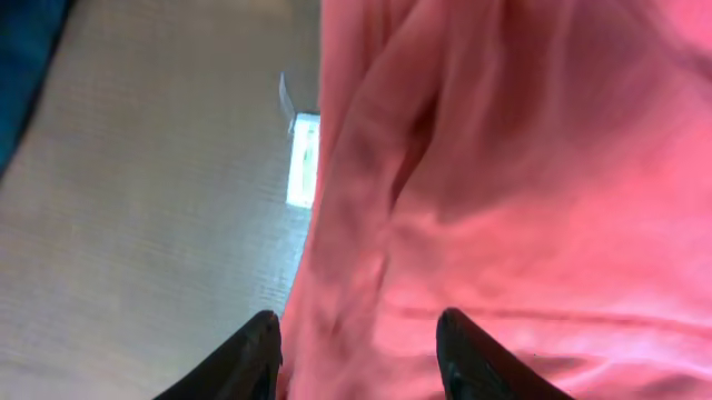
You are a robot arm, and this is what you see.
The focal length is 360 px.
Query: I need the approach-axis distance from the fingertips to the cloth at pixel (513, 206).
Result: 1.1in from the fingertips.
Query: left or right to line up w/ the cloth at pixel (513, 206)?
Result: Should be right.
